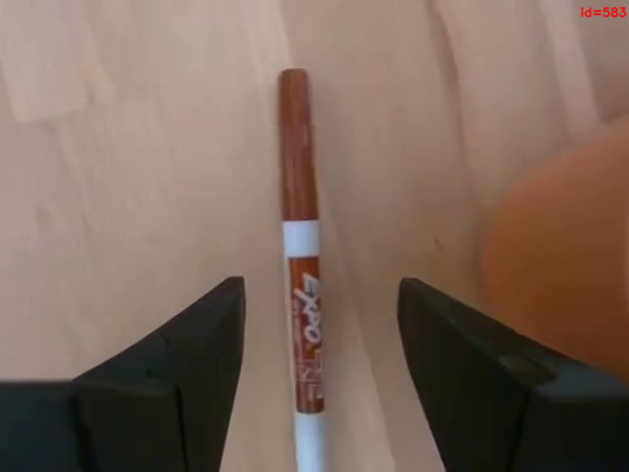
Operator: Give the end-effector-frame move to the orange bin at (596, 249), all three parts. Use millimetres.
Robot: 47 mm right, 26 mm up and 24 mm back, relative to the hand.
